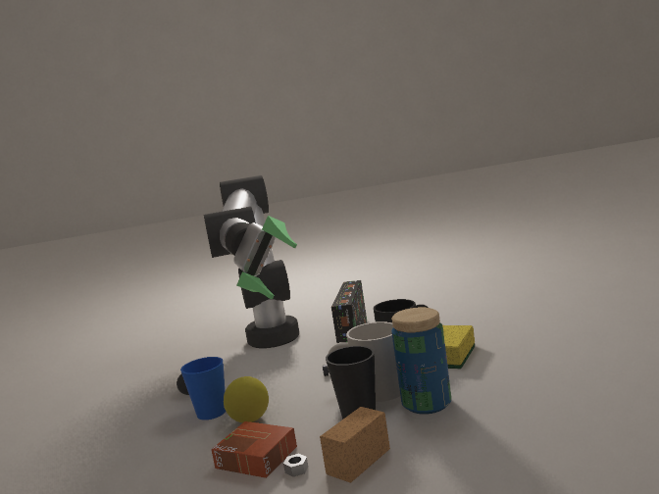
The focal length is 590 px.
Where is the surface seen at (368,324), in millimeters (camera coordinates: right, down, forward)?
(61, 123, 928)

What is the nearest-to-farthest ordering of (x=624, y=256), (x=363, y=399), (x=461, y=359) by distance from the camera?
1. (x=363, y=399)
2. (x=461, y=359)
3. (x=624, y=256)

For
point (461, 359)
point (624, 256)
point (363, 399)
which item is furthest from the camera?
point (624, 256)

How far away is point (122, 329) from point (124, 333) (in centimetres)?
4.1

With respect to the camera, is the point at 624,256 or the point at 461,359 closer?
the point at 461,359

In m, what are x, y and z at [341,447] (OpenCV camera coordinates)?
(0.014, 0.230, 0.675)

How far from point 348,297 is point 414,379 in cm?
33.4

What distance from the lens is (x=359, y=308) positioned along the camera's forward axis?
115.7 centimetres

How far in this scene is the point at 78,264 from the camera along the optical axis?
8.643 ft

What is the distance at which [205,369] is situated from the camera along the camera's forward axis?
934 mm

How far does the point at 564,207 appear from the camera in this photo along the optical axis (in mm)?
2187

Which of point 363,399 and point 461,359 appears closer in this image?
point 363,399

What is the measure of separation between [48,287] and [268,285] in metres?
1.381

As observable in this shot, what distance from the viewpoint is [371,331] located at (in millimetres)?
930

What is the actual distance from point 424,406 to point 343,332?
298 millimetres

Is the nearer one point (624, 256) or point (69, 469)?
point (69, 469)

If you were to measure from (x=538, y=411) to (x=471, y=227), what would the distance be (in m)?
1.343

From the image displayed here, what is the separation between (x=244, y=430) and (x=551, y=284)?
0.807m

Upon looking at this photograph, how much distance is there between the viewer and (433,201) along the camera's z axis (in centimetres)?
286.8

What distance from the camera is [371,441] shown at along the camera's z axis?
2.326 feet

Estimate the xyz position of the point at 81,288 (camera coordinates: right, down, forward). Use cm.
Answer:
(-87.3, 14.7, 206.5)

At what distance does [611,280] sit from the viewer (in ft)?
4.144

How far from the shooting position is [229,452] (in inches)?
28.95
